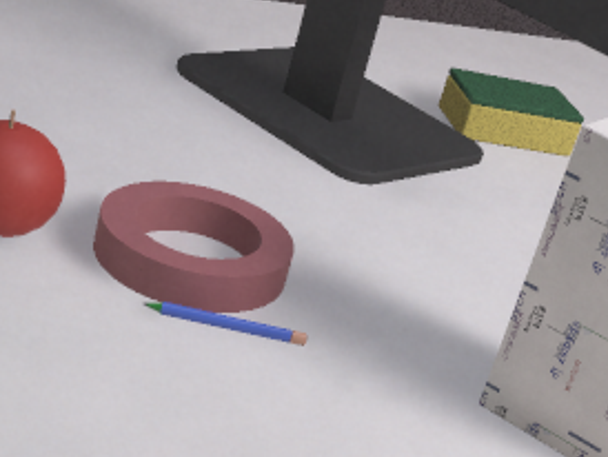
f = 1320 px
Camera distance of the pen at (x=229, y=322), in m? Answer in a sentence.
The camera is 0.738 meters from the pen at (x=229, y=322).
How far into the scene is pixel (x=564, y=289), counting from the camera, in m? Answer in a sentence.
I'd say 0.688 meters.
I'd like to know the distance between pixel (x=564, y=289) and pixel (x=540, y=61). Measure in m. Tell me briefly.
Just about 0.743 meters.
